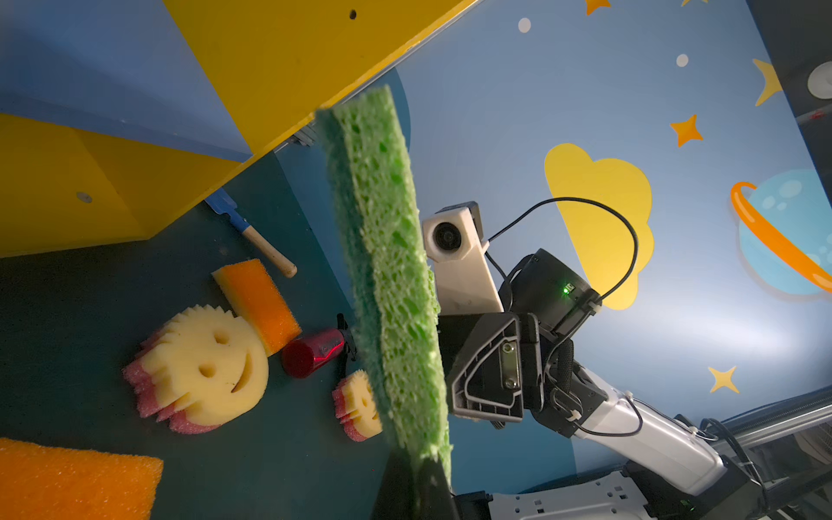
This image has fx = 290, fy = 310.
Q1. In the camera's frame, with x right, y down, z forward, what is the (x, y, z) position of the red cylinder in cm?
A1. (-12.3, 8.0, 37.7)

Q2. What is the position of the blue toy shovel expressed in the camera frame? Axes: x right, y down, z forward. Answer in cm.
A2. (-25.0, -10.2, 39.8)

